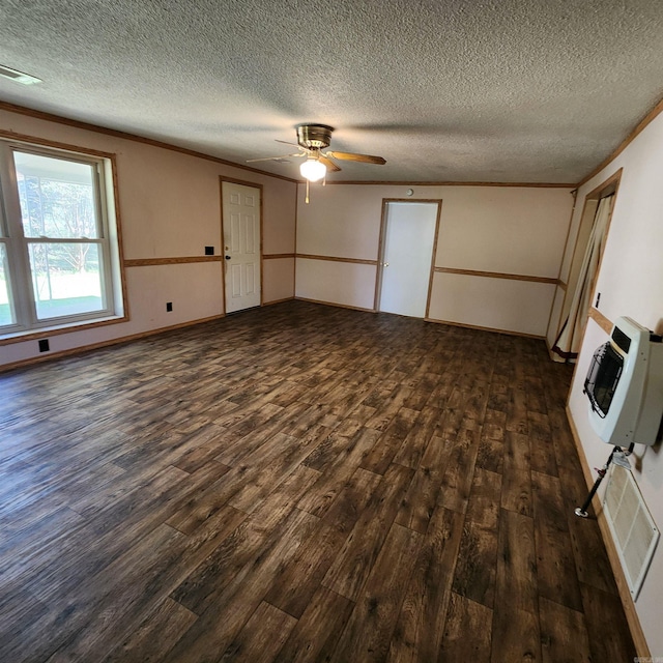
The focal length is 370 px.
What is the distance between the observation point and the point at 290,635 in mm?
1332

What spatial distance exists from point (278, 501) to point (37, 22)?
2657 millimetres

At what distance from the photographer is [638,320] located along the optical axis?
1.96m

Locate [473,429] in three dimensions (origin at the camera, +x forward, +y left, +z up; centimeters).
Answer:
(285, -111, -76)

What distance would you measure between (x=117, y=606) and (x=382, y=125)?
3482 mm

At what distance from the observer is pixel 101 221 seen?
13.4 feet

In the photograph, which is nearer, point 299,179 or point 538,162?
point 538,162

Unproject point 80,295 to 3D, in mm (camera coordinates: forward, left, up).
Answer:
(4055, 2773, 395)

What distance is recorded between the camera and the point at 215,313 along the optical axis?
567 centimetres

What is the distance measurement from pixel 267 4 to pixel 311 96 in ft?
3.36

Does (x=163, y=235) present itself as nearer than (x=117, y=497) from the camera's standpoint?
No

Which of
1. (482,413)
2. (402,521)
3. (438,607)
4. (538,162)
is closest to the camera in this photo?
(438,607)

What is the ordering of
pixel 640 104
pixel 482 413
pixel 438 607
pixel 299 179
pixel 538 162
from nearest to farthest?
pixel 438 607 < pixel 640 104 < pixel 482 413 < pixel 538 162 < pixel 299 179

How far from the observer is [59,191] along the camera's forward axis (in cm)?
369

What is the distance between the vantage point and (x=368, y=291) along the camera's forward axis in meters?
6.82

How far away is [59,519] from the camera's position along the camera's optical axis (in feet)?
5.87

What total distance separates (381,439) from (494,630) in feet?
4.33

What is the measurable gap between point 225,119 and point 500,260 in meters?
4.37

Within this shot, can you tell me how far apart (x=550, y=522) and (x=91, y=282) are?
470cm

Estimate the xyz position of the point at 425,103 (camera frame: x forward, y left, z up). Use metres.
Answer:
(2.49, -0.64, 1.55)

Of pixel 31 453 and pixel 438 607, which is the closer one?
pixel 438 607

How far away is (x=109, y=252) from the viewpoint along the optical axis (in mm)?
4188

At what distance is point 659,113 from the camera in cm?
220
